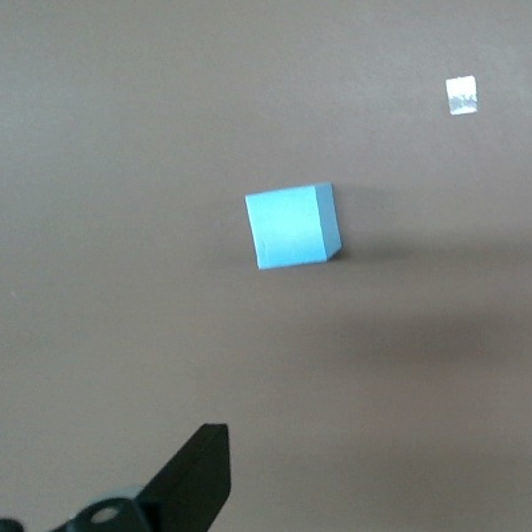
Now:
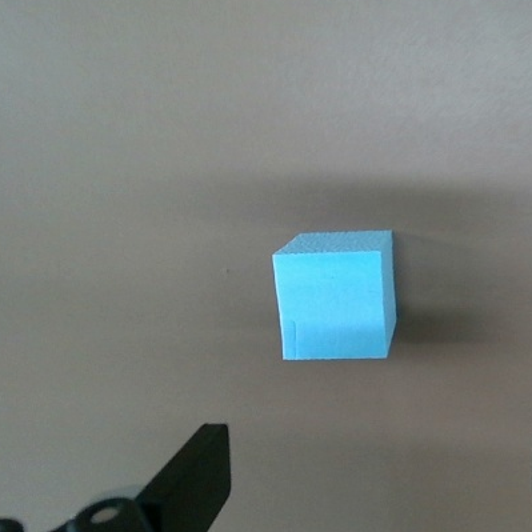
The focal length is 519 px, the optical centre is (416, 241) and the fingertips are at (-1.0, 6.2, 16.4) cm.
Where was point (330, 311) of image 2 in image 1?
[286, 230]
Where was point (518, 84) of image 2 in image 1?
[405, 72]
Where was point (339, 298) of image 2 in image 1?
[291, 220]
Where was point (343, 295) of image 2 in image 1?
[293, 218]
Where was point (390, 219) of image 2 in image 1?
[329, 175]
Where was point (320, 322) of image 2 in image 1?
[281, 238]
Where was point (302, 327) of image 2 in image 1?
[269, 244]
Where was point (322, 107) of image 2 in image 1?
[274, 102]
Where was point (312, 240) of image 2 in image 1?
[274, 190]
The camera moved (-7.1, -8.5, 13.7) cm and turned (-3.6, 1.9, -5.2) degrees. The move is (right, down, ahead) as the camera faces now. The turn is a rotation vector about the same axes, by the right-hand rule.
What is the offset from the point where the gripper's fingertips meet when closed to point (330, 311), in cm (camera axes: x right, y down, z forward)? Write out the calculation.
In image 1: (286, 230)
Lens distortion: small
With the camera's turn undone = (286, 230) rotated by (3.6, -1.9, 5.2) degrees = (270, 184)
Shift in y = 184 - 311 = -127 px
Pixels from centre = 184 - 241 = -57 px
Depth = (focal length · move down - pixels from centre · move ahead) / shift = (519 · (-8.5) - (-57) · 13.7) / (-127) = (-4411.5 - (-780.9)) / (-127) = -3630.6 / (-127) = 28.6 cm
Right of the camera = (x - centre x) · depth / focal length = (330 - 416) · 28.6 / 519 = -4.7 cm
Down from the camera = (y - centre y) · depth / focal length = (311 - 241) · 28.6 / 519 = 3.9 cm
From the fingertips = (right, down, depth) - fingertips = (-4.7, 3.9, 28.6) - (-1.0, 6.2, 16.4) = (-3.7, -2.3, 12.2) cm
Between the fingers? no
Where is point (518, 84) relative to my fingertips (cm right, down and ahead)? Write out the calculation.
In image 1: (405, 72)
Lens distortion: small
With the camera's turn undone = (405, 72) rotated by (3.6, -1.9, 5.2) degrees = (405, 34)
Shift in x = 405 - 518 = -113 px
Pixels from centre = 405 - 416 = -11 px
Depth = (focal length · move right - pixels from centre · move ahead) / shift = (519 · (-7.1) - (-11) · 13.7) / (-113) = (-3684.9 - (-150.7)) / (-113) = -3534.2 / (-113) = 31.3 cm
Right of the camera = (x - centre x) · depth / focal length = (518 - 416) · 31.3 / 519 = 6.2 cm
Down from the camera = (y - centre y) · depth / focal length = (84 - 241) · 31.3 / 519 = -9.5 cm
From the fingertips = (right, down, depth) - fingertips = (6.2, -9.5, 31.3) - (-1.0, 6.2, 16.4) = (7.2, -15.7, 14.9) cm
Between the fingers? no
